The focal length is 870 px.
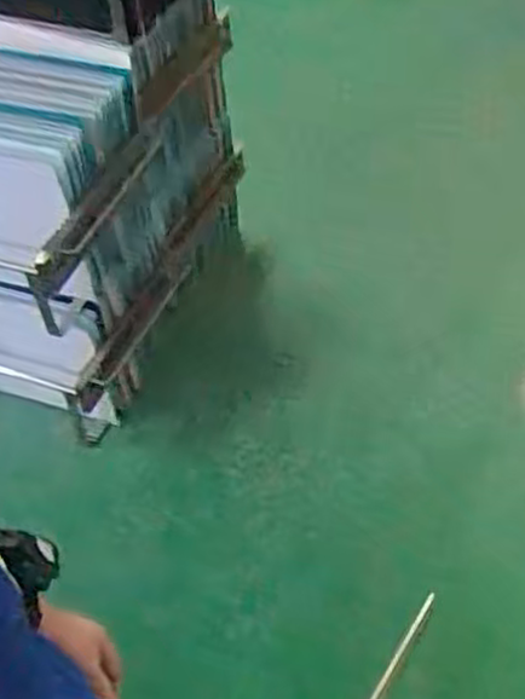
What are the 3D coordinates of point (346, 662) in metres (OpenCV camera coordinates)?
(0.147, 0.543, 1.491)

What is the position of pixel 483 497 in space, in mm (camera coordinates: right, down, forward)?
(502, 337, 1939)

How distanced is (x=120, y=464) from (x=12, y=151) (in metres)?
0.695

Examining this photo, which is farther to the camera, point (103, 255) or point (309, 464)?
point (309, 464)

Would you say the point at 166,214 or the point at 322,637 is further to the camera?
the point at 166,214

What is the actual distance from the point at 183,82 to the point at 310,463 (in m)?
0.850

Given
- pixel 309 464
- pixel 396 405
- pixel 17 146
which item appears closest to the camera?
pixel 17 146

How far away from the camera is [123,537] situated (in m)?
1.735

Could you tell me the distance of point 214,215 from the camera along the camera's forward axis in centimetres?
205.1

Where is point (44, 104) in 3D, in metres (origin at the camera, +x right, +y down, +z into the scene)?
(-0.411, -0.462, 1.664)

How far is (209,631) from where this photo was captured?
60.71 inches

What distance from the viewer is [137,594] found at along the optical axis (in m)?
1.607

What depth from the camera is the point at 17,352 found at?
1808 mm

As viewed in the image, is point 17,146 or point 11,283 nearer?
point 17,146

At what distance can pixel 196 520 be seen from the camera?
69.14 inches

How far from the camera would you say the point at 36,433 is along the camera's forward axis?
6.177ft

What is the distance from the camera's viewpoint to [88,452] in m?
1.880

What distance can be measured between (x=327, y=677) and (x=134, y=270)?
0.876 metres

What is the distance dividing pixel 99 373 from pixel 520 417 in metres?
0.918

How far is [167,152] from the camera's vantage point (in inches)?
73.61

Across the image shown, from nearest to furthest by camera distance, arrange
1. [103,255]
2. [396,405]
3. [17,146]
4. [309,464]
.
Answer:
1. [17,146]
2. [103,255]
3. [309,464]
4. [396,405]

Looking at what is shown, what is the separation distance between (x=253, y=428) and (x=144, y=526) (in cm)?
32.4

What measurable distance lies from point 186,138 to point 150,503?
785mm
